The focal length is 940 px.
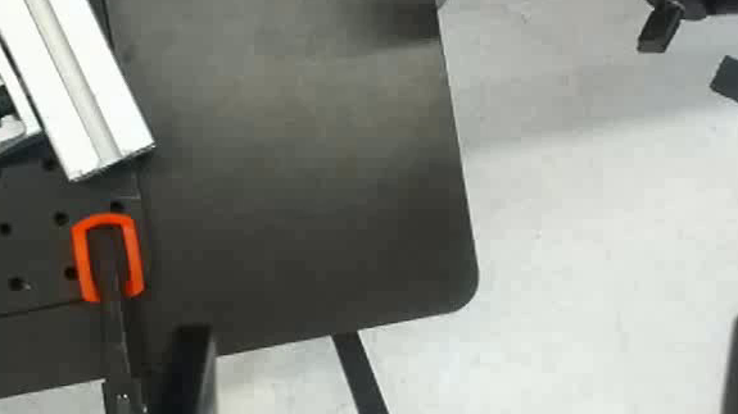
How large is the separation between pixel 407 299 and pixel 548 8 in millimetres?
891

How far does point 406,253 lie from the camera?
1.498 ft

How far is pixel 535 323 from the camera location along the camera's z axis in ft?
4.138

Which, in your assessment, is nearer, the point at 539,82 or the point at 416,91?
the point at 416,91

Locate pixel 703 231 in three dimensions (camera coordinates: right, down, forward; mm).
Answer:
(451, 34, 1299)

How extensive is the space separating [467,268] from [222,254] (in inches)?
4.70

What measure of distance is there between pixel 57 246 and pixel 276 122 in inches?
4.58

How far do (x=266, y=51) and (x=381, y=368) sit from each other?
840mm

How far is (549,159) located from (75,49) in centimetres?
94.0

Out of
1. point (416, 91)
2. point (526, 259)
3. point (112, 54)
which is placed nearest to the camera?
point (112, 54)

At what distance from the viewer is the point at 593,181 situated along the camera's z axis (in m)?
1.274

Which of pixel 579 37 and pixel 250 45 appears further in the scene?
pixel 579 37

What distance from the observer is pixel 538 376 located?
4.142 feet

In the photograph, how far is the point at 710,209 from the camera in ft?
4.267

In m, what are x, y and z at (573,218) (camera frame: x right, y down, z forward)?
(0.270, 0.016, 1.269)

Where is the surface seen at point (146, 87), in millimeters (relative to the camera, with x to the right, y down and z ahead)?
(-103, -55, 433)

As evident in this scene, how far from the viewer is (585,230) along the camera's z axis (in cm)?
127.2

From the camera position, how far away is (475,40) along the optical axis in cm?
124.9

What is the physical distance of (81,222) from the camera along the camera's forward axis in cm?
41.2

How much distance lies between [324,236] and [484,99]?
0.834 meters

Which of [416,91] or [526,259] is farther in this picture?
[526,259]

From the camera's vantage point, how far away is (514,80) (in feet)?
4.124

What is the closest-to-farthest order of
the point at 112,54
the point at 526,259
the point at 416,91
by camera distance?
the point at 112,54 → the point at 416,91 → the point at 526,259
